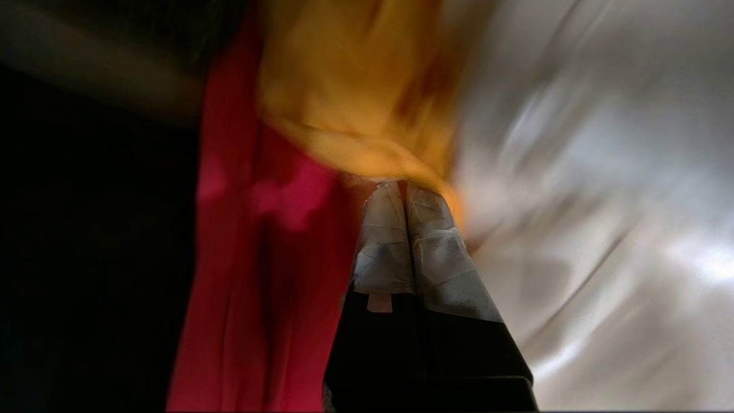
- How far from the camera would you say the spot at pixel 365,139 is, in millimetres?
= 128
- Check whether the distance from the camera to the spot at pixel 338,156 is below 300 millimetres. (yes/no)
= Yes.
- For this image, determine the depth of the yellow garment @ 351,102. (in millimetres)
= 129
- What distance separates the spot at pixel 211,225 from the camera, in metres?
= 0.134
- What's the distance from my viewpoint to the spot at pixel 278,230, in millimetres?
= 138
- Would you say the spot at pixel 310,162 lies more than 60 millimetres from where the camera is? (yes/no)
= Yes.
